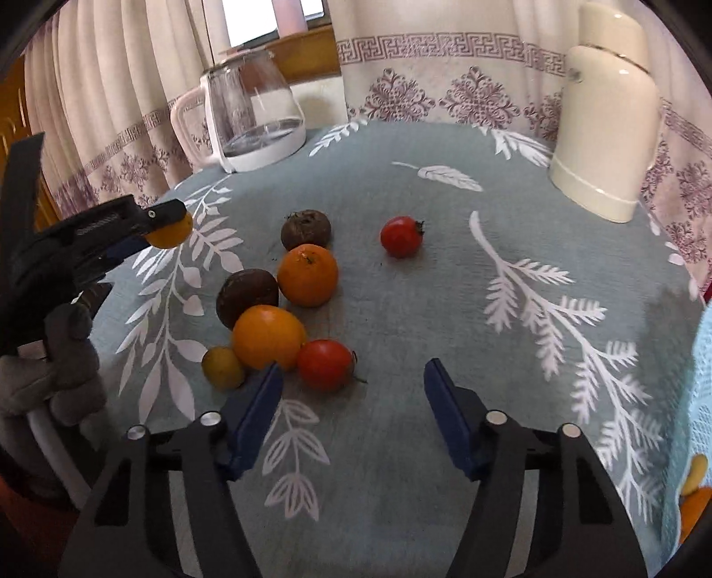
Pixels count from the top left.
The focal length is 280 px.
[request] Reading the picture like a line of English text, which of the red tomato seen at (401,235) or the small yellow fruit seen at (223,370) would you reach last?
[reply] the red tomato
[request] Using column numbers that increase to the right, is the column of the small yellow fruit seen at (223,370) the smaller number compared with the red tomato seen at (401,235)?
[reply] yes
